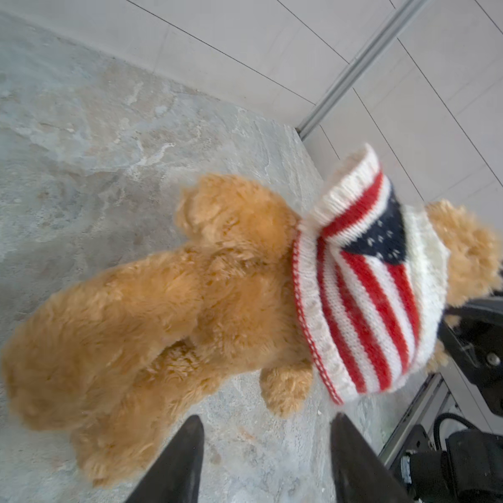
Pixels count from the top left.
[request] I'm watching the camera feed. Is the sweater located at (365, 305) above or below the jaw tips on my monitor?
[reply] The sweater located at (365, 305) appears above the jaw tips in the photo.
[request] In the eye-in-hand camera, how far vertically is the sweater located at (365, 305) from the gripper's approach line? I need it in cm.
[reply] Go 2.2 centimeters up.
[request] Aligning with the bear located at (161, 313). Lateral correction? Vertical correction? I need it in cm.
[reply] Jog 4.5 centimeters to the left and 1.5 centimeters up.
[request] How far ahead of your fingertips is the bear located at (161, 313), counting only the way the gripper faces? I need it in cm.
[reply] Roughly 4.2 centimeters.
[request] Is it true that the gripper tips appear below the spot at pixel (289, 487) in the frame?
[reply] No.
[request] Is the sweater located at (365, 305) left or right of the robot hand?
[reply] The answer is right.
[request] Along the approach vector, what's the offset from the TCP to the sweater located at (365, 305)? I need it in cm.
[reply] Approx. 3.6 centimeters.
